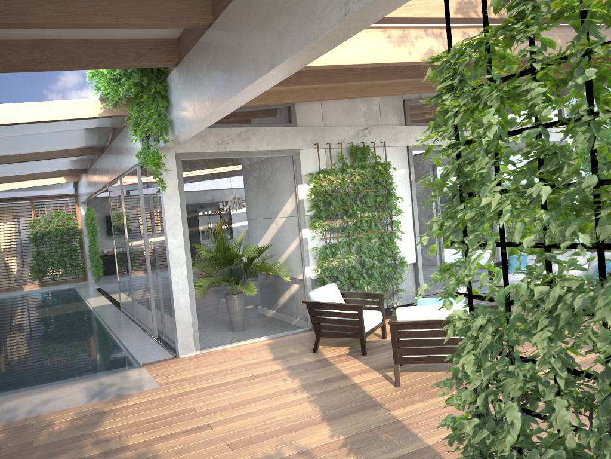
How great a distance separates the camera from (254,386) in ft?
17.9

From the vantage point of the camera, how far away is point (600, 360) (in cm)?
167

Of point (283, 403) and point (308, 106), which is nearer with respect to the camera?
point (283, 403)

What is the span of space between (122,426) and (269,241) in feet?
11.3

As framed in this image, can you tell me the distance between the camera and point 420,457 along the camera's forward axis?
362cm

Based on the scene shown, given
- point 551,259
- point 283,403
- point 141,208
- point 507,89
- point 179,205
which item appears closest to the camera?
point 551,259

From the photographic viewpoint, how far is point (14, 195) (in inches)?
703

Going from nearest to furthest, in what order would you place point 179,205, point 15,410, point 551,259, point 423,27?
point 551,259, point 15,410, point 423,27, point 179,205

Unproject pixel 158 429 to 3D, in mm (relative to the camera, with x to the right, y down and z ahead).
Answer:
(-1264, 1715, 4546)

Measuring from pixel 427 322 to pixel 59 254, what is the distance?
16604mm

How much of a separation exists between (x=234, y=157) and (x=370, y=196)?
2.17 metres

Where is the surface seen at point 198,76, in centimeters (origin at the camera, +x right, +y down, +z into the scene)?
(-101, -144, 498)

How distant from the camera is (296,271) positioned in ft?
25.3

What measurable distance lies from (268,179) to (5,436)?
4370mm

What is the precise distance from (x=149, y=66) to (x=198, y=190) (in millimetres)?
1969

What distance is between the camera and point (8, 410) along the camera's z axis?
5.43 m

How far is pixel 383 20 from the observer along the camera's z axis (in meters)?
4.13

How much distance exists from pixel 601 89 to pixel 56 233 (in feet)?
63.1

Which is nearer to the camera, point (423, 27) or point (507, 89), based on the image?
point (507, 89)

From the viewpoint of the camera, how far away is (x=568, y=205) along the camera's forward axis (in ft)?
5.80

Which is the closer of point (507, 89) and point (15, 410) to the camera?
point (507, 89)

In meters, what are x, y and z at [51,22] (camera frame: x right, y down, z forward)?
(-1.90, -1.54, 3.95)

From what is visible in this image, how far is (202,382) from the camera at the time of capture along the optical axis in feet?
18.9
